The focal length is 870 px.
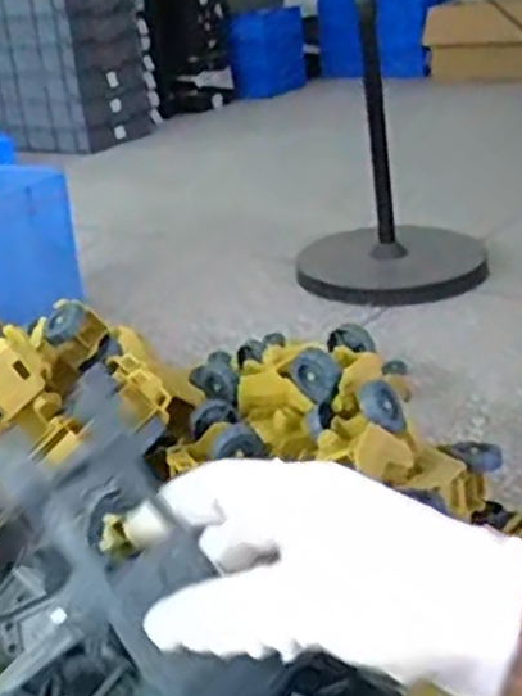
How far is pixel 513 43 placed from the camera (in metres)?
2.280

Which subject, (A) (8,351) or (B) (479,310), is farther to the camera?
(B) (479,310)

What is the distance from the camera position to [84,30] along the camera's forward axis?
2569mm

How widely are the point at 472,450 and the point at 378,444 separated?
9.9cm

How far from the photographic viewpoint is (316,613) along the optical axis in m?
0.304

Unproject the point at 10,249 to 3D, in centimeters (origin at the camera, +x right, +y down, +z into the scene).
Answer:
(-43.0, -16.8, 146.7)

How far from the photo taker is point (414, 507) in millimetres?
322

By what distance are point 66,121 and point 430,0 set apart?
1.210 metres

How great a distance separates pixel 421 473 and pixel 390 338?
2.757 feet

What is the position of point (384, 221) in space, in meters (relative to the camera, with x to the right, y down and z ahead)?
(0.228, -0.235, 1.622)

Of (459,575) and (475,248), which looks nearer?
(459,575)

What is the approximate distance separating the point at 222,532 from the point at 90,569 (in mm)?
55

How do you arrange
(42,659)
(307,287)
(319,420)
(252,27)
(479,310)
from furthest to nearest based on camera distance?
(252,27), (307,287), (479,310), (319,420), (42,659)

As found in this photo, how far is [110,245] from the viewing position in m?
1.860

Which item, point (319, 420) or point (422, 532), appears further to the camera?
point (319, 420)

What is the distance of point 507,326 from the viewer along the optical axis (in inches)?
56.20

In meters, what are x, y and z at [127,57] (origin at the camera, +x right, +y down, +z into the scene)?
(-0.433, -0.944, 2.748)

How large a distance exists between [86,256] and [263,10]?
1.287 metres

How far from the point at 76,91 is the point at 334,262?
1410mm

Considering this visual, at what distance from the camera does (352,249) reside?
5.489 feet

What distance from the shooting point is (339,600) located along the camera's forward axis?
306 mm

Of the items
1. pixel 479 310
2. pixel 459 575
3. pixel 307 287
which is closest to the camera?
pixel 459 575

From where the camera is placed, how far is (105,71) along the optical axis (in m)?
2.699
